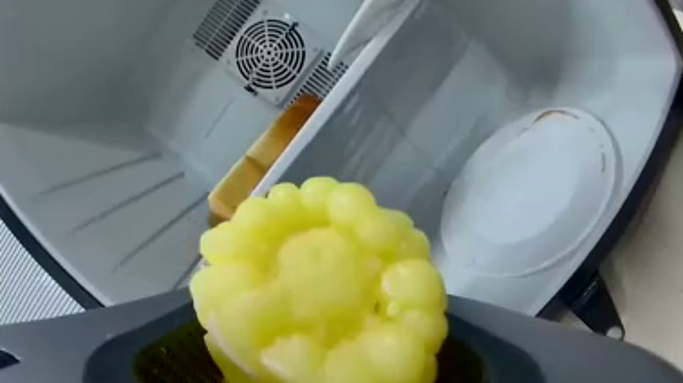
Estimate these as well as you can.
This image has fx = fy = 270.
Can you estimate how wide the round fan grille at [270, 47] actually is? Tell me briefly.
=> roughly 3 inches
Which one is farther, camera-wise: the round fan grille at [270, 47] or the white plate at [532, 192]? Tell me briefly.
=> Looks like the round fan grille.
